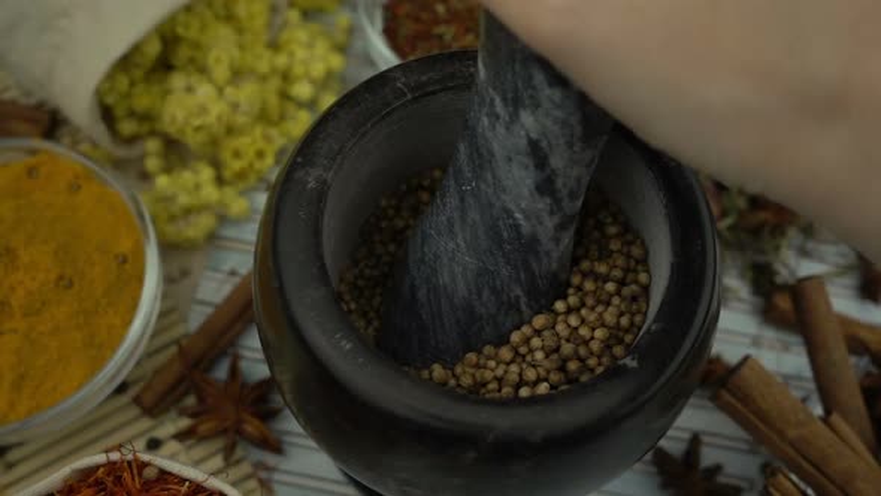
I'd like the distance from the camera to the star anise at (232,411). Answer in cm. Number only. 42.7
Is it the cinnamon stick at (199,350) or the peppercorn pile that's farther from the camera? cinnamon stick
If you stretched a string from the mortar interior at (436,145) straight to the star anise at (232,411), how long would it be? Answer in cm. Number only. 10.8
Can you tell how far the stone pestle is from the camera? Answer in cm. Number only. 32.9
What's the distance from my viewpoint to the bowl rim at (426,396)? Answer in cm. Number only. 31.2
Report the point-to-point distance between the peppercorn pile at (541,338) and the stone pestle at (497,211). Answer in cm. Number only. 3.6
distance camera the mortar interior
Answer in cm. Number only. 37.3
